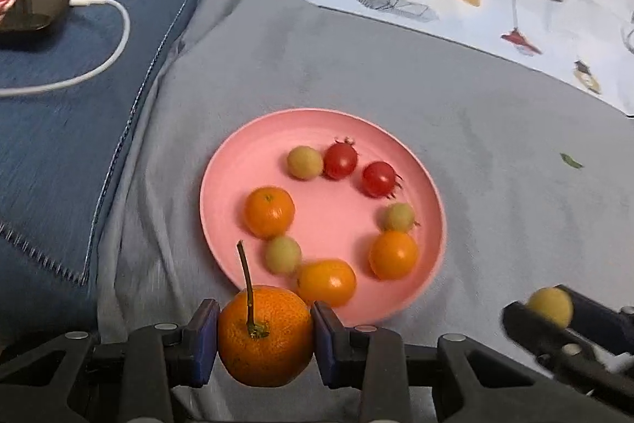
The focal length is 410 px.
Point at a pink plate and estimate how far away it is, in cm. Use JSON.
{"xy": [334, 221], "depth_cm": 33.5}
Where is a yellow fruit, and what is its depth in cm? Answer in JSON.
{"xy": [328, 280], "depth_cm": 28.0}
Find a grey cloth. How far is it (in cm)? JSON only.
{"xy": [484, 137], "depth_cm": 41.3}
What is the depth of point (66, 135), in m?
0.230
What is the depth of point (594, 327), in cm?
14.3
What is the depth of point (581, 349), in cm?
11.9
